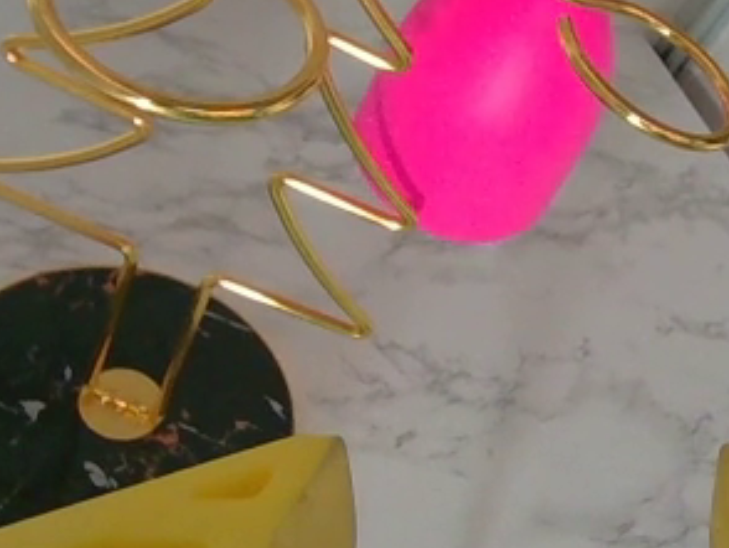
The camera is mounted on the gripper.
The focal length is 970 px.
Camera-to-point at (26, 189) range? Use a full sentence.
The point at (26, 189) lies at roughly 52.6 centimetres from the camera.
Quick one: depth of the point at (705, 335)? Use a full sentence.
From the viewpoint of this photo, the point at (705, 335) is 65.2 centimetres away.
Which is nearer to us in this shot, the point at (665, 509) or the point at (611, 174)? Use a full sentence.
Of the point at (665, 509) and the point at (611, 174), the one in front from the camera's view is the point at (665, 509).
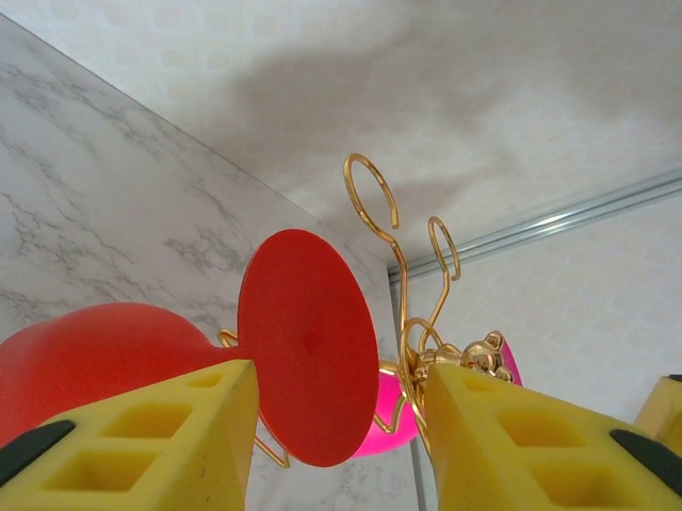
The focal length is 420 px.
Camera-to-point at (66, 47) range? Use a full sentence.
The point at (66, 47) lies at roughly 43.2 centimetres from the camera.
Quick one: depth of the point at (447, 75)? Use a full sentence.
From the viewpoint of this photo, the point at (447, 75) is 49.3 centimetres away.
Which is nearer to us in this shot, the point at (499, 393) or the point at (107, 183)? Use a full sentence.
Of the point at (499, 393) and the point at (107, 183), the one in front from the camera's view is the point at (499, 393).
